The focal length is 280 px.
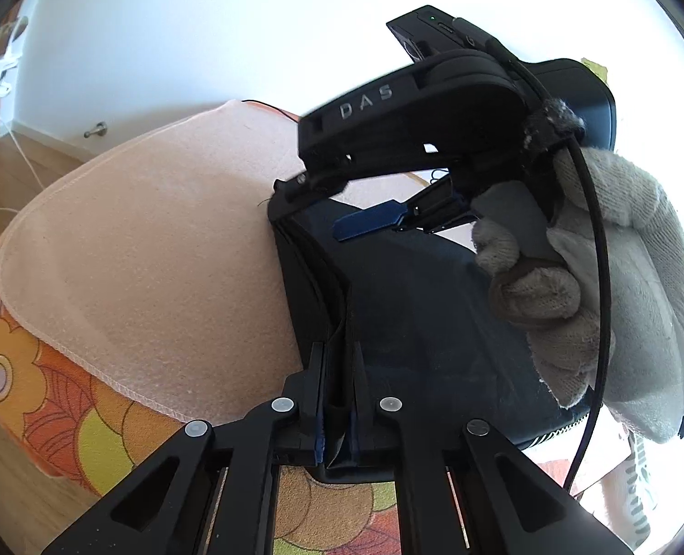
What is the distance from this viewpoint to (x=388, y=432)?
7.0 cm

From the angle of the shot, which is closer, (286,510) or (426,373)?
(286,510)

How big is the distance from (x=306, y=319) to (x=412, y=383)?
3.17 inches

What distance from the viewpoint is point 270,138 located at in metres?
0.351

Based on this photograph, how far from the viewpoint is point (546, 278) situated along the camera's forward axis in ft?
0.251

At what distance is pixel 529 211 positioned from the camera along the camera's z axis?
0.273ft

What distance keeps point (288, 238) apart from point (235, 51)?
22.74 inches

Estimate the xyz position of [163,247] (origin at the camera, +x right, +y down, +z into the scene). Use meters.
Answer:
(-0.110, -0.019, 0.148)

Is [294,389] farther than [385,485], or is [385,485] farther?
[385,485]

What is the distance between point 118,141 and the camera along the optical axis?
0.565 metres

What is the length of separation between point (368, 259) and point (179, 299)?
0.460 ft

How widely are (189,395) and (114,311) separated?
0.191 feet

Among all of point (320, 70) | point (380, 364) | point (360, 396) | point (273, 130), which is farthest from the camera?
point (320, 70)

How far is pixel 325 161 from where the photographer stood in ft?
0.397

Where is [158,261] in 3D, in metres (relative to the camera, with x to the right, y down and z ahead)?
(-0.108, -0.010, 0.140)

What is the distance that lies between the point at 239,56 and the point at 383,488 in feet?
2.401

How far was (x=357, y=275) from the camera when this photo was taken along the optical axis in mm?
198

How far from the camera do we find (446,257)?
290 millimetres

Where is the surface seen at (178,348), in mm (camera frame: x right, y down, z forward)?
(-77, 34, 114)

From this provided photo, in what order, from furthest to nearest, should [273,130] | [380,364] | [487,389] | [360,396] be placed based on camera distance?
[273,130] → [487,389] → [380,364] → [360,396]

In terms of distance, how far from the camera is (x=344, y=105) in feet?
0.307

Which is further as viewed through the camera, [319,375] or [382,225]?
[382,225]

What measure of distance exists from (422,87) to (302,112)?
0.574 meters
